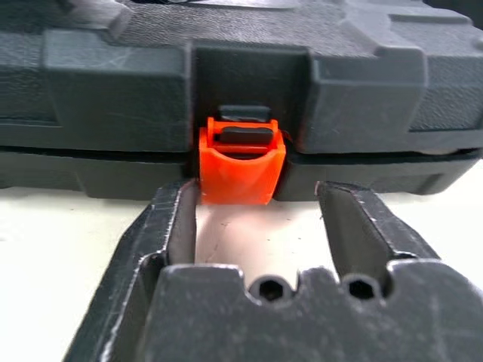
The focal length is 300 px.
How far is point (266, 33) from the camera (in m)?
0.087
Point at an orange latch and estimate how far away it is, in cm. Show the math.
Pixel: (241, 169)
Edge pixels: (198, 161), (284, 161)
Apparent span = 284 - 198 = 86 px
Physical span ~ 2.6 cm
Depth = focal length * physical span / apparent span = 300 * 2.6 / 86 = 9.1 cm
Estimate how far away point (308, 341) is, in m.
0.046
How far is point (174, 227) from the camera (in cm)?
6.9
